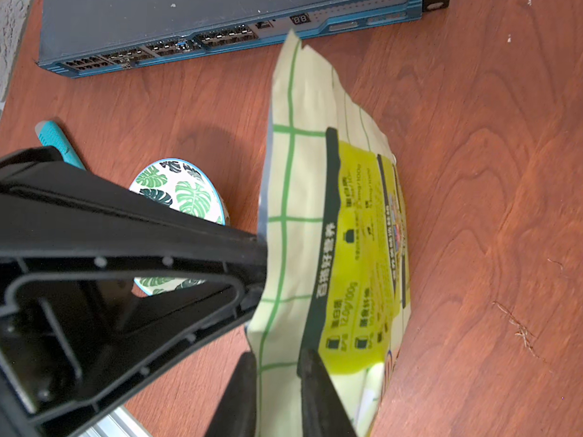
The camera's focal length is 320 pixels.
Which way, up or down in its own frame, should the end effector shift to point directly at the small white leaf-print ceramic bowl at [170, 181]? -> Move the gripper down.
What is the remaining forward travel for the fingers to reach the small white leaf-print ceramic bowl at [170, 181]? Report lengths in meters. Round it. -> Around 0.23 meters forward.
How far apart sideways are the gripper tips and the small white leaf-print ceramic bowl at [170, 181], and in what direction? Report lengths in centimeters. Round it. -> Should be 12 centimeters left.
